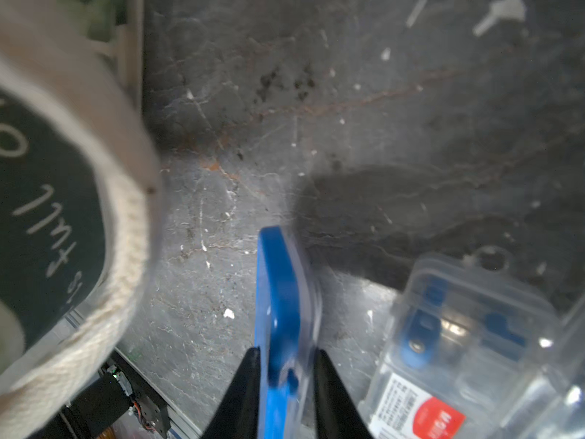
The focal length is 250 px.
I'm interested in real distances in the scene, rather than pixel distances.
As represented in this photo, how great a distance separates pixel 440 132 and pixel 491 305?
0.06 meters

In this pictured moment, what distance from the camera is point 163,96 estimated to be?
0.15m

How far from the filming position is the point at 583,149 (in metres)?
0.07

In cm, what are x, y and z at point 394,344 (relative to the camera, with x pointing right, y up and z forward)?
(4.3, -5.0, 10.4)

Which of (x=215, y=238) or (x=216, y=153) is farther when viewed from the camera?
(x=215, y=238)

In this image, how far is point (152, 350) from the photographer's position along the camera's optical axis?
29.8cm

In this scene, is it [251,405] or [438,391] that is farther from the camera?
[438,391]

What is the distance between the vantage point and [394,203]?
9.6cm

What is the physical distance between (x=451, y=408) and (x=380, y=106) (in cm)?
11.2

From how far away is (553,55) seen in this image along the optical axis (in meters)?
0.06

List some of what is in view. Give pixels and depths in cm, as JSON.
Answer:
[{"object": "red label", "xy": [430, 414], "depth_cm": 10.0}]

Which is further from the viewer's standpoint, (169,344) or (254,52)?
(169,344)

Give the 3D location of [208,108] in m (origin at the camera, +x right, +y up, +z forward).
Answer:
(-0.046, 0.057, 0.135)

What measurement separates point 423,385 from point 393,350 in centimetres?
1.6

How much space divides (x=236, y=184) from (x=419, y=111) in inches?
3.77

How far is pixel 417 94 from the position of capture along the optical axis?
8.2 centimetres

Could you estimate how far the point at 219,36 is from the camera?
118 millimetres

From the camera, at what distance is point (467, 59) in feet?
0.24
